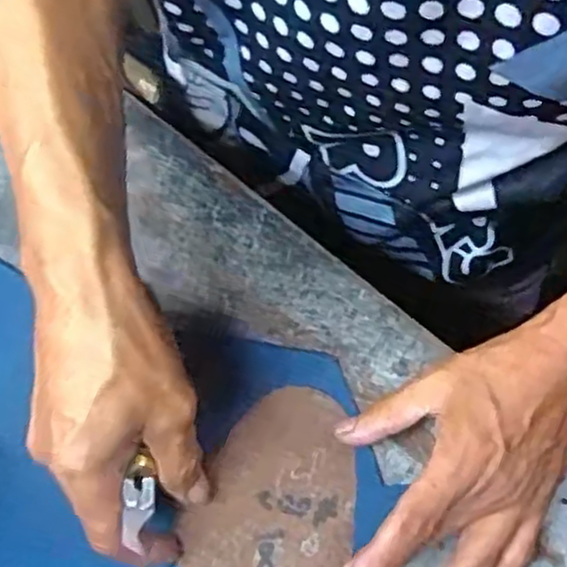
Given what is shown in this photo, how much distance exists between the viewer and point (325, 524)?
1.223ft

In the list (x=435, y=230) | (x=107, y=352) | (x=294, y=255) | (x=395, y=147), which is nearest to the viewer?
(x=107, y=352)

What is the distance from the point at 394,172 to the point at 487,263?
6.60 inches

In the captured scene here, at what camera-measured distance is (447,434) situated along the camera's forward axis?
0.34 meters

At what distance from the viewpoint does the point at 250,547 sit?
372mm

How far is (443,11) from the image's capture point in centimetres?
27.3

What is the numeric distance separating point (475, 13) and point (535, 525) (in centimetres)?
24.0

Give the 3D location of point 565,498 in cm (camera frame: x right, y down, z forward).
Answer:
(15.0, 11.5, 36.5)

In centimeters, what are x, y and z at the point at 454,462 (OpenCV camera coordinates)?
(8.0, 8.4, 32.9)

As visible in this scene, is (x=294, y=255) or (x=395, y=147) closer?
(x=395, y=147)

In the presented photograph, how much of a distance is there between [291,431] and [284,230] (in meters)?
0.12

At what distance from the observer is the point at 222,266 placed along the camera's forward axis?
43.8 centimetres

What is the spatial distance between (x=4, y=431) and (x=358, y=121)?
10.73 inches

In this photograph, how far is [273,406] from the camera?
0.40 meters

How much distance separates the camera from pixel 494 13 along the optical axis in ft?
0.87

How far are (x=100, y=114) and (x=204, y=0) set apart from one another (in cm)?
6.9

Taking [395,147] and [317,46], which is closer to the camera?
[317,46]

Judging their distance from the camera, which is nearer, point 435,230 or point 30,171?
point 30,171

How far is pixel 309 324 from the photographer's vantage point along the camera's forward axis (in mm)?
418

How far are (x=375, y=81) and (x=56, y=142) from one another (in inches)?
5.46

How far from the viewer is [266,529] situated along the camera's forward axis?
374 millimetres

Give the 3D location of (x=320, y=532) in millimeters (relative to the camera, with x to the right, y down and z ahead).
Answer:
(20, 130, 371)

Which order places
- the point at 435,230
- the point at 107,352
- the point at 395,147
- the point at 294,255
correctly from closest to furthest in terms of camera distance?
the point at 107,352
the point at 395,147
the point at 294,255
the point at 435,230
